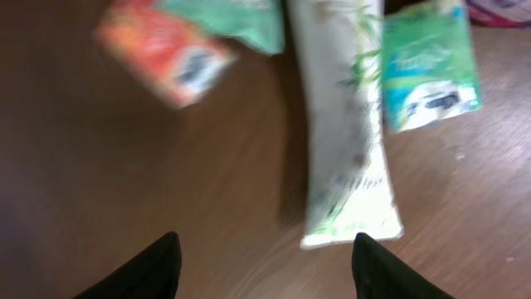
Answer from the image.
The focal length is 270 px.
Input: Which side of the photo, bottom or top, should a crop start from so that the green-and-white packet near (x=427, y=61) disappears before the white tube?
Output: top
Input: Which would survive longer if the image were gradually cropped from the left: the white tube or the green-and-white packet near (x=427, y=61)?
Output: the green-and-white packet
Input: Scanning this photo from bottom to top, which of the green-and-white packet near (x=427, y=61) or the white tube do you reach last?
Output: the green-and-white packet
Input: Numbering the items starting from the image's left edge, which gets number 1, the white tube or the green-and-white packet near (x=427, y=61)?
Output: the white tube
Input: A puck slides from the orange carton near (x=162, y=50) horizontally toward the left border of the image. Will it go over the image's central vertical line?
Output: no
